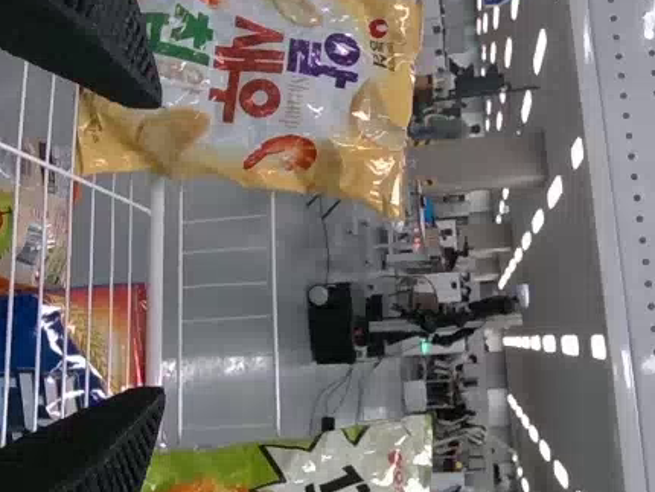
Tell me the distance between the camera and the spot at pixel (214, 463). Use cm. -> Depth: 40.5 centimeters.
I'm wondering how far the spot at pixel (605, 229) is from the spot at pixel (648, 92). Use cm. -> The distance is about 11.2 centimeters.
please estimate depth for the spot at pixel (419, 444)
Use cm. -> Its depth is about 43.5 centimeters.
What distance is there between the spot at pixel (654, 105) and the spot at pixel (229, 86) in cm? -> About 31.2 centimeters apart.
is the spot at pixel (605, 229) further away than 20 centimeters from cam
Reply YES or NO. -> YES
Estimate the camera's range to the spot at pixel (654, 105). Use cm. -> 42.5 centimeters, roughly.
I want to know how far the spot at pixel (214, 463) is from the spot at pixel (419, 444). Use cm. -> That's roughly 14.5 centimeters.
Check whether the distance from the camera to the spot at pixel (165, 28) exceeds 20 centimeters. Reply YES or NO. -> YES
